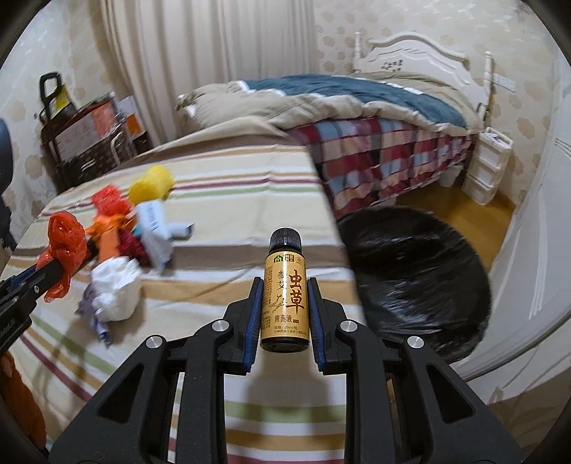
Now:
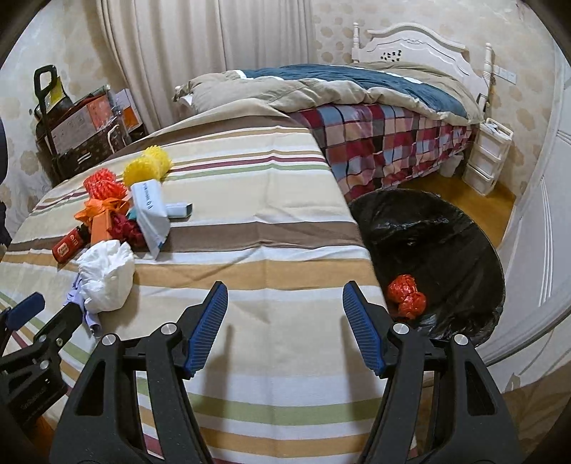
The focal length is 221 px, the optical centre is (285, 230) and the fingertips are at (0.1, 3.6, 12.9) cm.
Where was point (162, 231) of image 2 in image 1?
[166, 250]
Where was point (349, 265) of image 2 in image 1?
[334, 285]
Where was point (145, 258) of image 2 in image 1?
[150, 274]
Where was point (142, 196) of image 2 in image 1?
[147, 217]
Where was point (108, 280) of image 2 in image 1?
[118, 294]
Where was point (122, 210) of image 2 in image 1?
[128, 227]
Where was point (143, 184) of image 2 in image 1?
[148, 204]
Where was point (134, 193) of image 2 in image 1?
[139, 212]
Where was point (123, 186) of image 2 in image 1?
[128, 203]
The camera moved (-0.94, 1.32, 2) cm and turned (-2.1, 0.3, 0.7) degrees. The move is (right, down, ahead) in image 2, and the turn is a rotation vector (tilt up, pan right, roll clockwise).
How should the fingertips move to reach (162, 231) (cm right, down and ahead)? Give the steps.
In image 1: (166, 250)
Lens distortion: too large to triangulate
Depth ≈ 16.3 cm
Right of the camera ≈ -10.2 cm
Down from the camera ≈ 0.1 cm
From the fingertips = (right, down, depth) − fingertips = (-10.2, 0.1, 16.3) − (0.1, 3.6, 12.9) = (-10.3, -3.5, 3.4) cm
Is that point where the fingertips would close? no
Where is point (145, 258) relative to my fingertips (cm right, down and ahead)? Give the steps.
In image 1: (150, 274)
Lens distortion: too large to triangulate
Depth ≈ 17.0 cm
Right of the camera ≈ -12.7 cm
Down from the camera ≈ 2.6 cm
From the fingertips = (right, down, depth) − fingertips = (-12.7, 2.6, 17.0) − (0.1, 3.6, 12.9) = (-12.8, -1.0, 4.1) cm
Is that point where the fingertips would close? no
